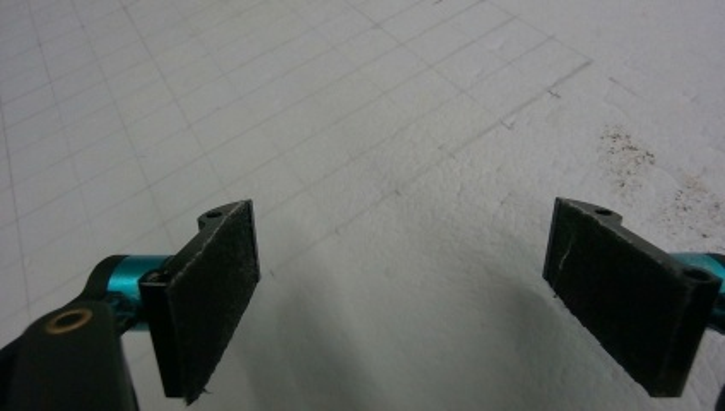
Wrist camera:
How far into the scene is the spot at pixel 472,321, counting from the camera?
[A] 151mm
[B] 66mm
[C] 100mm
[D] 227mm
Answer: C
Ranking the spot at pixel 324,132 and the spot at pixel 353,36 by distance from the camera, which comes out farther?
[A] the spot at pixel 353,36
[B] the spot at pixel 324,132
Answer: A
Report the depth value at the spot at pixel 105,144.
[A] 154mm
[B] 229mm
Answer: A
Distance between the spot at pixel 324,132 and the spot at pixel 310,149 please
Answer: 9mm
